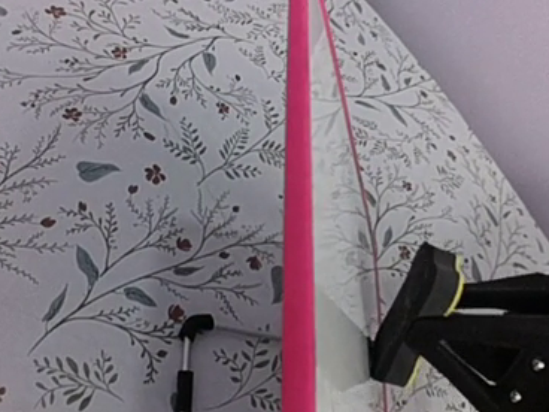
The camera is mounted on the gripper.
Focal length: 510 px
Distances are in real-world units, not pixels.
Q1. Estimate the distance that separates point (145, 164) and point (175, 82). Roughly is fine.
A1. Roughly 10 centimeters in a straight line.

Q2. Camera-to-point (30, 190) range? Roughly is fine.
A2. About 32 centimeters from the camera.

Q3. For point (109, 47) and point (299, 229), whose distance to the camera is larger?
A3. The more distant is point (109, 47).

Q4. Tell me the distance from the camera to point (145, 164). Roughly is fine.
A4. It's 38 centimeters away.

Q5. What's the depth of point (175, 82) in this frame? Roughly is fine.
A5. The depth is 44 centimeters.

Q6. Estimate how far from the lens point (15, 133) is. Roughly is fine.
A6. About 33 centimeters.

Q7. I want to know how far point (454, 96) is from point (109, 47). Roughly is fine.
A7. I'd say 53 centimeters.

Q8. Depth to point (454, 96), please. Roughly is fine.
A8. 75 centimeters from the camera.

